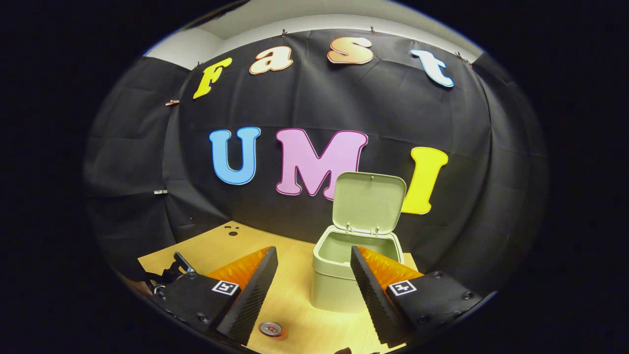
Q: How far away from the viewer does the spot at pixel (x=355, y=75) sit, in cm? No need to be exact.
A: 46
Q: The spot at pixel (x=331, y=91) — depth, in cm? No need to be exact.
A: 50
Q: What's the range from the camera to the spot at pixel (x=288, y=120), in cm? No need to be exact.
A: 57
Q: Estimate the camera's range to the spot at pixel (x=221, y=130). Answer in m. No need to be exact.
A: 0.63
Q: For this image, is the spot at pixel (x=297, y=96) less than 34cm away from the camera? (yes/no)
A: no
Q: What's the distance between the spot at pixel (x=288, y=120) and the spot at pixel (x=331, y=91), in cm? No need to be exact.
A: 21
